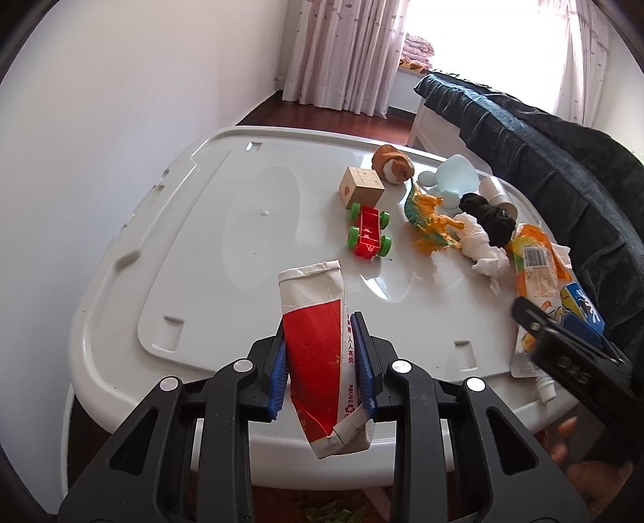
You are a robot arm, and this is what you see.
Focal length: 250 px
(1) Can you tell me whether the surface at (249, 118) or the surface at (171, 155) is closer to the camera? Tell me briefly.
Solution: Should be the surface at (171, 155).
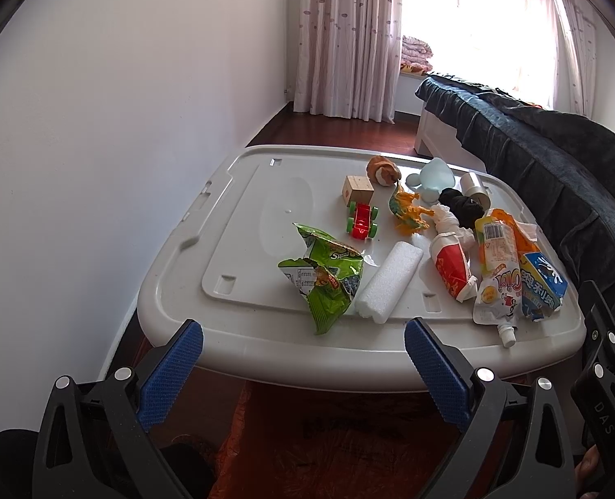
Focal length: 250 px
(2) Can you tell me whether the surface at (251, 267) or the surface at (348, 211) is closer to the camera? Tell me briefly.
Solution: Should be the surface at (251, 267).
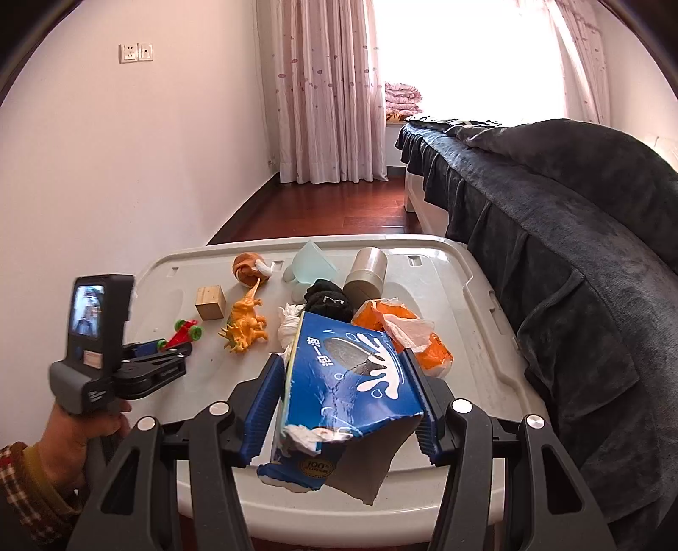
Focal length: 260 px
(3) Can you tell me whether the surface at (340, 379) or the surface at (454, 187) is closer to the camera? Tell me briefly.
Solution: Should be the surface at (340, 379).
